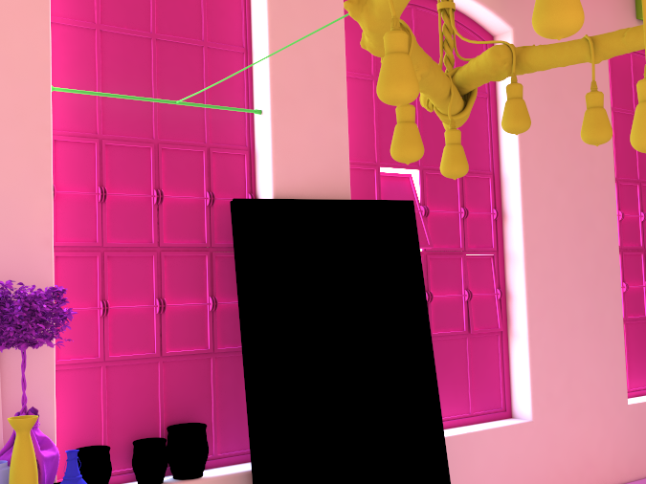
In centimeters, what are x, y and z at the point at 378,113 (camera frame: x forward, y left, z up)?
(562, -37, 86)

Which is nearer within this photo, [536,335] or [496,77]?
[496,77]

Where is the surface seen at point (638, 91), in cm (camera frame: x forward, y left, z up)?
(194, -74, 35)

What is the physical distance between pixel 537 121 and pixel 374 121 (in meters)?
1.36

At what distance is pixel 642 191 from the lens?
7.15 m

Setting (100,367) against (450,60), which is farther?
(100,367)

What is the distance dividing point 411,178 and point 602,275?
1812mm

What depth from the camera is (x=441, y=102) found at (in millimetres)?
3022

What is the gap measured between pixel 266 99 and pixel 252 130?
0.22 meters

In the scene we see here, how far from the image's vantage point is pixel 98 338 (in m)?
4.48

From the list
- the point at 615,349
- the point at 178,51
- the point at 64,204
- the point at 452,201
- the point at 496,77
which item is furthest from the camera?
the point at 615,349

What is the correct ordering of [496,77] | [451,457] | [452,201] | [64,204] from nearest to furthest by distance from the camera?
[496,77] → [64,204] → [451,457] → [452,201]

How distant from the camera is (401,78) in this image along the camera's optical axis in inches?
76.6

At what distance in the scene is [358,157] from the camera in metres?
5.50

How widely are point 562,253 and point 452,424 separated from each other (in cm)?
153

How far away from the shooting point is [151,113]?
474cm

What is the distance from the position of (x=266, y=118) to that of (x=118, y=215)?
1021 millimetres

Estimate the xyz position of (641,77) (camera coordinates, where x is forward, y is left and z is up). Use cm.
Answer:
(729, -279, 145)

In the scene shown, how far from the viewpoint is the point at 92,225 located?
14.8 feet

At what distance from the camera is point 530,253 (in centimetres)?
602

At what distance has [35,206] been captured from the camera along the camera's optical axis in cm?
414

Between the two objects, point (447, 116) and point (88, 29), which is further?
point (88, 29)

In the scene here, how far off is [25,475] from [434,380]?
2358mm
